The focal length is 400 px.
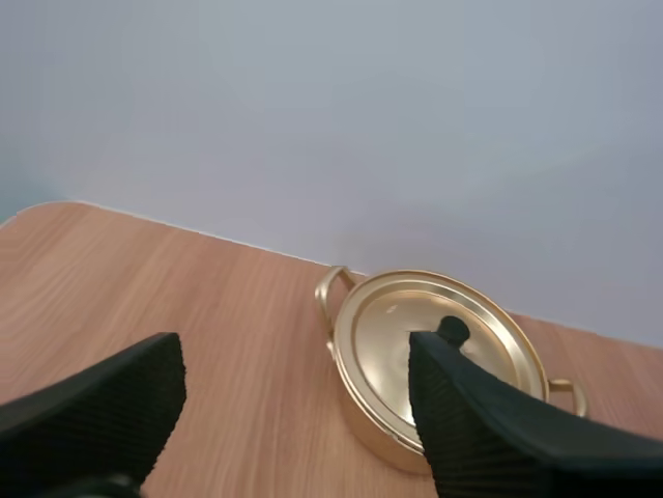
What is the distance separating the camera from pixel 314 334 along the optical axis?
1.279ft

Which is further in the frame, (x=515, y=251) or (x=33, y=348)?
(x=515, y=251)

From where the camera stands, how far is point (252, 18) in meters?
0.315

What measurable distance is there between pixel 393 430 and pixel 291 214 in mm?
243

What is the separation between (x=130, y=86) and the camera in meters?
0.362

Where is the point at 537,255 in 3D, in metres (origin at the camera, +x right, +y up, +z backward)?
(0.208, -0.008, -0.420)

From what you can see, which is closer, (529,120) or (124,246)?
(529,120)

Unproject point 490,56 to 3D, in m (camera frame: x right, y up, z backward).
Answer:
(0.118, 0.149, -0.311)

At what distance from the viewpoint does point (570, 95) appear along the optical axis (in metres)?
0.322

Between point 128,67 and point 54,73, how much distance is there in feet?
0.244

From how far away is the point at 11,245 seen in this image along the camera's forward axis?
38.3 centimetres

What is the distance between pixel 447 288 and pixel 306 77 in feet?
0.726

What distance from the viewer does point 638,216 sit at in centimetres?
37.8

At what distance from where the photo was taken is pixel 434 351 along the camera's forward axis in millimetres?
101

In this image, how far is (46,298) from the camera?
349 mm

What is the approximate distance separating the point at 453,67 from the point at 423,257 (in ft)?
0.642

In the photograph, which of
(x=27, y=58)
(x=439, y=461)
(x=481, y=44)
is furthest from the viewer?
(x=27, y=58)

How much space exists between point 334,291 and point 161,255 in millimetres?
184

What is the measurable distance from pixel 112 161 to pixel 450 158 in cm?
33.9

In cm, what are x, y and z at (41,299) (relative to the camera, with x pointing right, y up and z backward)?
(-25.8, -4.5, -34.7)

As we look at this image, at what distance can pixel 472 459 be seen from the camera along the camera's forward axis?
7.4 cm

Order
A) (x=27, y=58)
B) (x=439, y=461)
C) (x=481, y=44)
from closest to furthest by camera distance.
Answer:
(x=439, y=461), (x=481, y=44), (x=27, y=58)

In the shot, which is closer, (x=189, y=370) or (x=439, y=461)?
(x=439, y=461)
